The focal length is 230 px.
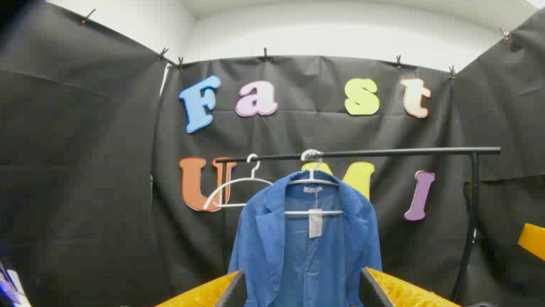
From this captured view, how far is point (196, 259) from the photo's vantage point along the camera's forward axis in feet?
3.42

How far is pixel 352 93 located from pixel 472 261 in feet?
3.84

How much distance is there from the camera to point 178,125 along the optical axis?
119.9 cm

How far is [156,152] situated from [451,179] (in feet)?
5.17

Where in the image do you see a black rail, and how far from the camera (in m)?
(364, 153), 0.489 m

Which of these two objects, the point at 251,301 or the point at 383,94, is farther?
the point at 383,94

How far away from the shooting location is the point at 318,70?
1.12 m

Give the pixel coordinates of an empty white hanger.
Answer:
(236, 189)

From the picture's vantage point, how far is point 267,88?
1.16 metres

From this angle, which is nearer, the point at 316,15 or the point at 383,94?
the point at 383,94

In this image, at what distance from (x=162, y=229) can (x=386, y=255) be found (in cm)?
118.7

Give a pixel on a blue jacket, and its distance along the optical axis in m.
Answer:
[307,263], 0.552 m

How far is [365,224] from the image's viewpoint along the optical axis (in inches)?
19.45

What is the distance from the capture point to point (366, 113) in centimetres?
101.4

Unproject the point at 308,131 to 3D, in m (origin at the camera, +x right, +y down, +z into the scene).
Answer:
(0.171, -0.121, 1.065)

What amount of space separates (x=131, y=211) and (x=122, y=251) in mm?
230

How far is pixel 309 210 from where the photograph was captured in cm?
57.9

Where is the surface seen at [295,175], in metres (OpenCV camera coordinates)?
(0.059, 0.064, 0.576)

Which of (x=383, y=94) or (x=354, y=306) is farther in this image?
(x=383, y=94)

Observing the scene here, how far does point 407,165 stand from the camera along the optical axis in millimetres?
918
